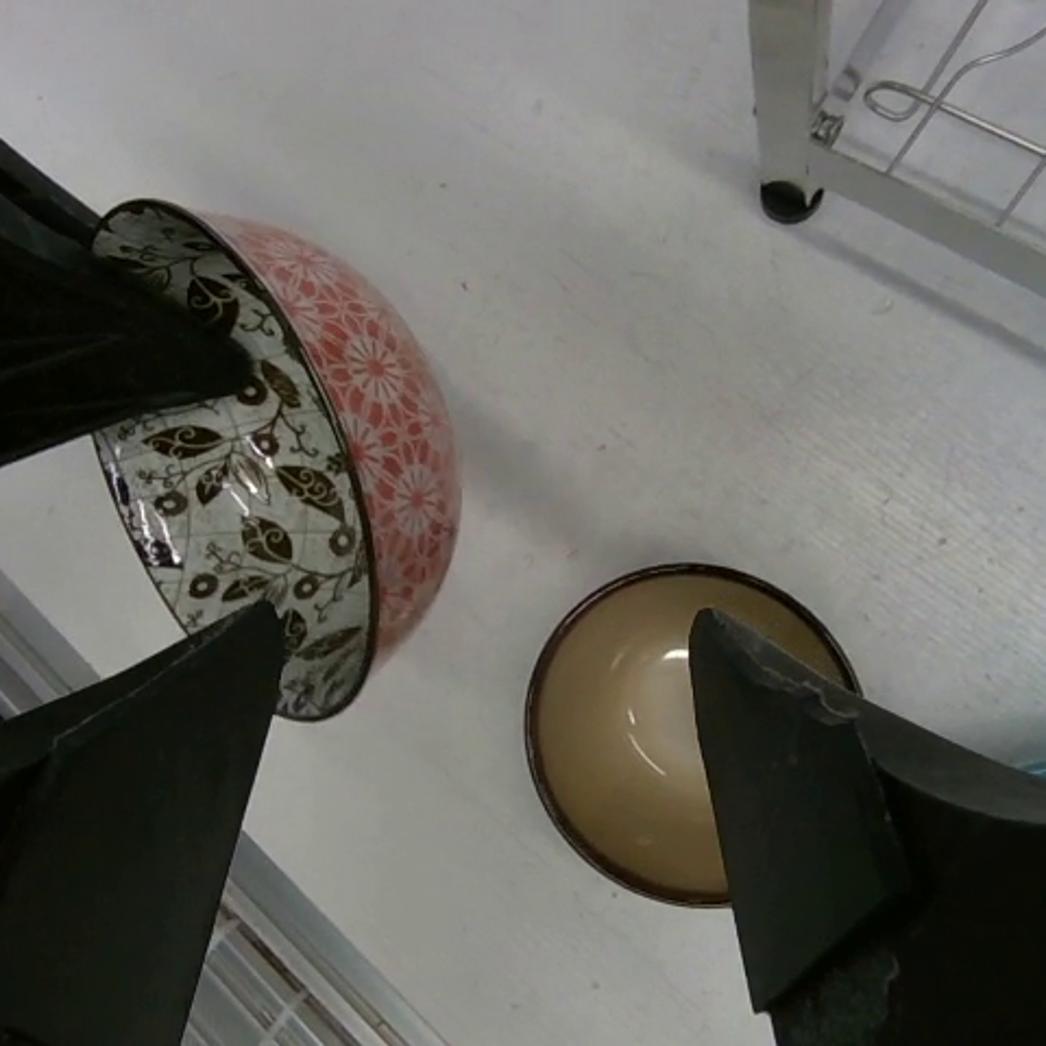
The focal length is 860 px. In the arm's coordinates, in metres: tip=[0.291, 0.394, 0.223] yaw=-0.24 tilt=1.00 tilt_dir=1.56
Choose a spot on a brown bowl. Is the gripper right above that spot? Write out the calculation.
Brown bowl: pixel (613, 735)
Spot straight below the gripper: (655, 615)
Offset right in the picture: about -0.021 m
Offset up in the picture: about -0.046 m
Picture right, in the arm's axes = (cos(yaw), sin(yaw)) = (cos(-0.24), sin(-0.24)) = (0.971, -0.238)
Picture up, in the arm's axes = (-sin(yaw), cos(yaw)) = (0.238, 0.971)
Move = offset right * picture right + offset up * picture up = -0.021 * (0.971, -0.238) + (-0.046) * (0.238, 0.971) = (-0.031, -0.040) m
Target = tip + move = (0.291, 0.394) + (-0.031, -0.040) = (0.260, 0.354) m
Length of the move = sqrt((-0.031)^2 + (-0.040)^2) = 0.051 m
Lined up (within 0.02 m)? 0.051 >= 0.02, so no
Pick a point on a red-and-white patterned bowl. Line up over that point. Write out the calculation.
Red-and-white patterned bowl: pixel (367, 358)
Spot straight below the gripper: (655, 615)
Offset right in the picture: about -0.023 m
Offset up in the picture: about 0.050 m
Picture right, in the arm's axes = (cos(yaw), sin(yaw)) = (cos(-0.24), sin(-0.24)) = (0.971, -0.238)
Picture up, in the arm's axes = (-sin(yaw), cos(yaw)) = (0.238, 0.971)
Move = offset right * picture right + offset up * picture up = -0.023 * (0.971, -0.238) + 0.050 * (0.238, 0.971) = (-0.010, 0.054) m
Target = tip + move = (0.291, 0.394) + (-0.010, 0.054) = (0.281, 0.448) m
Length of the move = sqrt((-0.010)^2 + 0.054^2) = 0.055 m
Lined up already (within 0.02 m)? 0.055 >= 0.02, so no
